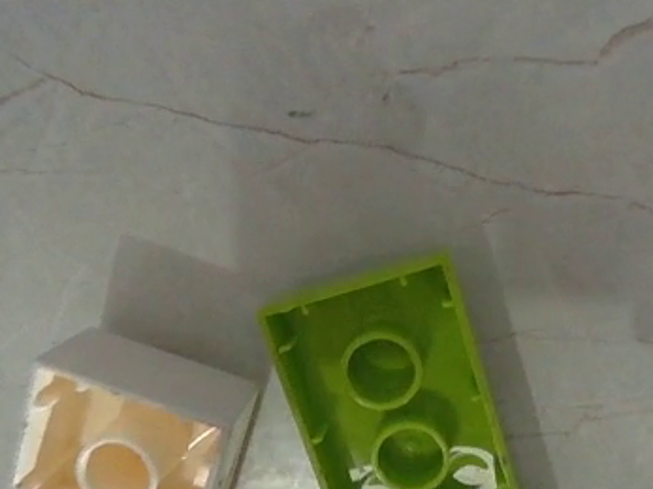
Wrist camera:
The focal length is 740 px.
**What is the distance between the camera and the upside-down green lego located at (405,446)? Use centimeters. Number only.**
12.2

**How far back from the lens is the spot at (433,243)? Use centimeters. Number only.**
12.5

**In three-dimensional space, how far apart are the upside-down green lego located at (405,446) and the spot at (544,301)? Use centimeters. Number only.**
3.4

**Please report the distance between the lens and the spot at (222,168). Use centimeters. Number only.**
12.8

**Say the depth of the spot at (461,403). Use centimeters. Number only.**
12.1

